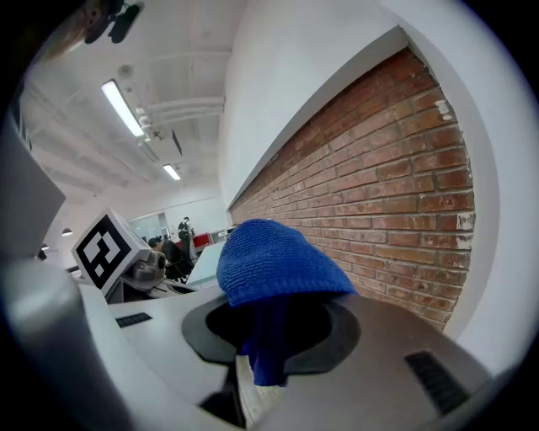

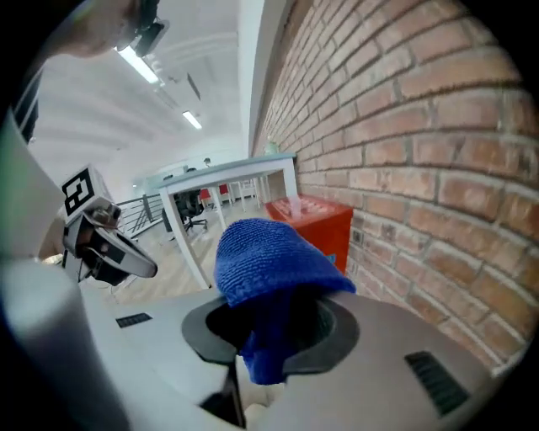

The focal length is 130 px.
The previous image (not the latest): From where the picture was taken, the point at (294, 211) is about 90.7 cm away.
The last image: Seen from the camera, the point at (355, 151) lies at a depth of 29.0 cm.
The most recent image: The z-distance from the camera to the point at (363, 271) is 34.1 cm.
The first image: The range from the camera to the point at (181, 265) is 181.8 cm.
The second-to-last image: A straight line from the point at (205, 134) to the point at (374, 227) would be 337.3 cm long.
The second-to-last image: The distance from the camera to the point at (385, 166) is 32.9 cm.
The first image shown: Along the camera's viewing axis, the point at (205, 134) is 241.4 cm out.
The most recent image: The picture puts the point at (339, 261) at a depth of 35.2 cm.
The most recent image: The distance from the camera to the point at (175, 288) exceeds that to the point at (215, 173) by 17.8 cm.
